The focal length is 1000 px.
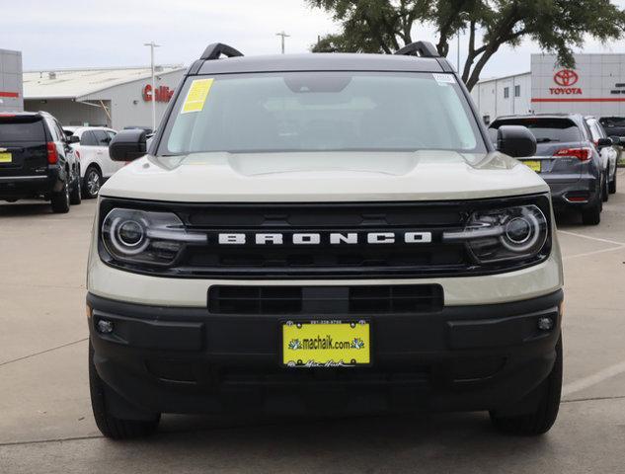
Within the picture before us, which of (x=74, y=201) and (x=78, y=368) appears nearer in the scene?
(x=78, y=368)

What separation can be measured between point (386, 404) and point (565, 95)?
191 feet

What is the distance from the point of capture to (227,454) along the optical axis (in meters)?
4.03

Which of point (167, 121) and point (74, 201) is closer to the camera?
point (167, 121)

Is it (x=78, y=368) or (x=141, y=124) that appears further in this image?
(x=141, y=124)

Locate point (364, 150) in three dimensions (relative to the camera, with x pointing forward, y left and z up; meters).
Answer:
(4.44, -0.23, 0.38)

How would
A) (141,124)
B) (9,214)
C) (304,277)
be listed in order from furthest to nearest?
1. (141,124)
2. (9,214)
3. (304,277)

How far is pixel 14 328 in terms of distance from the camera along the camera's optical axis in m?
6.71

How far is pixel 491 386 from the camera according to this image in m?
3.61

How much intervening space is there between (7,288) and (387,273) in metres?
5.76

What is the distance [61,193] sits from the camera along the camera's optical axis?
16.1m

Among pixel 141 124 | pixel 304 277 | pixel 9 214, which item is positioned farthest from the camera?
pixel 141 124

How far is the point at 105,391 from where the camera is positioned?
3.97 metres

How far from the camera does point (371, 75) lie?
4.96 meters

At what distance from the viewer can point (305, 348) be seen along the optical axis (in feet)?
11.2

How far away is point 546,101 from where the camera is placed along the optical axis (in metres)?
58.5

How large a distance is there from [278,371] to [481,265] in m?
0.81

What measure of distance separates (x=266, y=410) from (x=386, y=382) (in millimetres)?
441

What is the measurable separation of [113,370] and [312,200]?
0.99m

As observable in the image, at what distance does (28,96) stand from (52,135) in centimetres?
5127

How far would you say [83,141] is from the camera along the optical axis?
20.0 m

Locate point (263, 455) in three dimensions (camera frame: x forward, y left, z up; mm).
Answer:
(4016, 199, -881)

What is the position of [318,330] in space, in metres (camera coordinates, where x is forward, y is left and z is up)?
(3.41, -0.02, -0.32)
